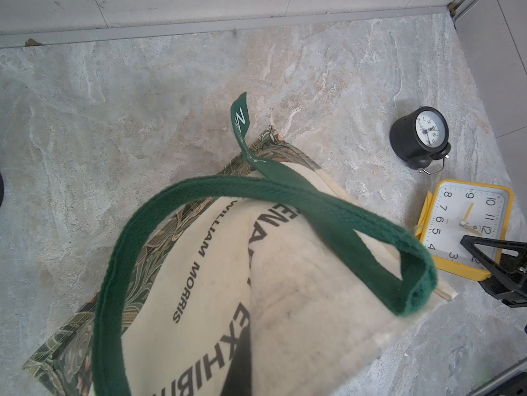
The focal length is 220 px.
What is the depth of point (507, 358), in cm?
42.1
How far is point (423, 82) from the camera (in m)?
0.47
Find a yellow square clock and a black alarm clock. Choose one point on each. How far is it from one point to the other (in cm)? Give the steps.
Yellow square clock: pixel (467, 208), depth ≈ 39.0 cm
Black alarm clock: pixel (419, 132), depth ≈ 39.1 cm
Difference across the image ≈ 15.0 cm
Depth difference = 39.1 − 39.0 = 0.1 cm
Distance = √(difference across the image² + depth difference²) = √(15.0² + 0.1²) = 15.0 cm
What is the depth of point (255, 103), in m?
0.38
